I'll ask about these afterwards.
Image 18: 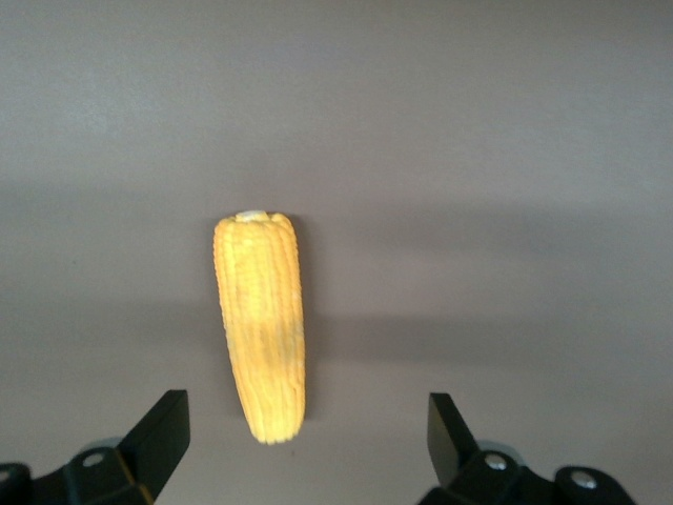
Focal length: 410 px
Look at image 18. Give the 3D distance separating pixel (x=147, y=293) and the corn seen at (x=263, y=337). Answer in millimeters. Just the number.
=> 99
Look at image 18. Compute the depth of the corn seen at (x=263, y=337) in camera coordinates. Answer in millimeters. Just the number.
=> 247
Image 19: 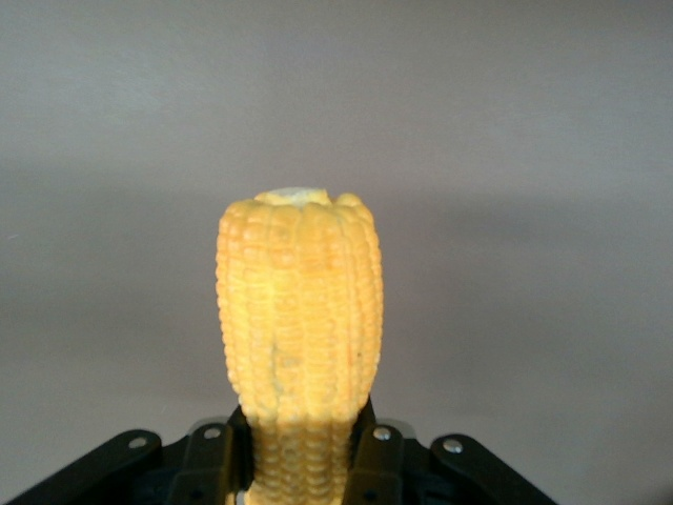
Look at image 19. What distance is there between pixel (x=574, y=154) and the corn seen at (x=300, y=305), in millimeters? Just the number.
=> 259
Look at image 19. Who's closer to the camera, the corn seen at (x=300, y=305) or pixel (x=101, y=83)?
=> corn seen at (x=300, y=305)
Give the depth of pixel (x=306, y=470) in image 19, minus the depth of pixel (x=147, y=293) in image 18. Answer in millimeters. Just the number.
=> -163
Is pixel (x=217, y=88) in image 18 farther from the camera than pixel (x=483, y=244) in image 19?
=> Nope
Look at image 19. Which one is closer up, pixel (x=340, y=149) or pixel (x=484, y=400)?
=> pixel (x=340, y=149)
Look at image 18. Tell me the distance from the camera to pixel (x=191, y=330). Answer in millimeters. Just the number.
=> 291
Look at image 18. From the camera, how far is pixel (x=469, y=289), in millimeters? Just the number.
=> 287
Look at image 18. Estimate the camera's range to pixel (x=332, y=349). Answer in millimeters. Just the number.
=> 296
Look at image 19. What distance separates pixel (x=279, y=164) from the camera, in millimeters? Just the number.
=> 281
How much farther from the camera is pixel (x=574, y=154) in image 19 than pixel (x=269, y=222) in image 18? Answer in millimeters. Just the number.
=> 40
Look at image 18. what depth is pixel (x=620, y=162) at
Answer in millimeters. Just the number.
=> 269
